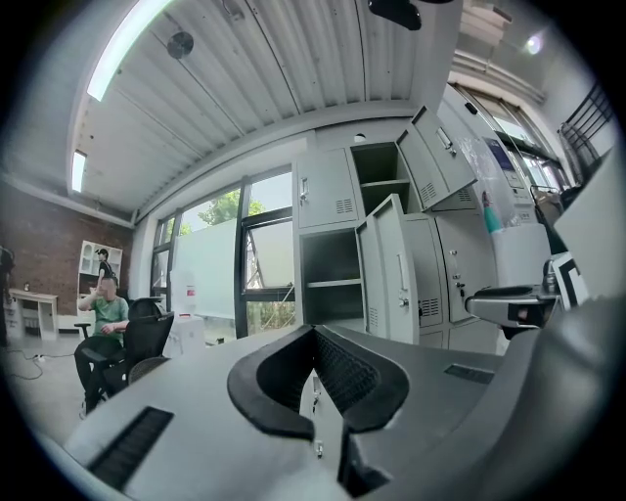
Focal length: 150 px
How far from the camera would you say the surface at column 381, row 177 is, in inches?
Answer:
About 33.7 inches from the camera.
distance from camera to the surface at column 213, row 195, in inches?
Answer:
Around 78.2 inches.
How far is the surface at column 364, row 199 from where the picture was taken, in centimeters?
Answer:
Somewhere near 76.0 centimeters.
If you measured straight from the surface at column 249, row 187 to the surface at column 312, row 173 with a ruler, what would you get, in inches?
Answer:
The distance is about 58.3 inches.
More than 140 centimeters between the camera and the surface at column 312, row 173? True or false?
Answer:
false
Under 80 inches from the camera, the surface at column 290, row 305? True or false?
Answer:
true
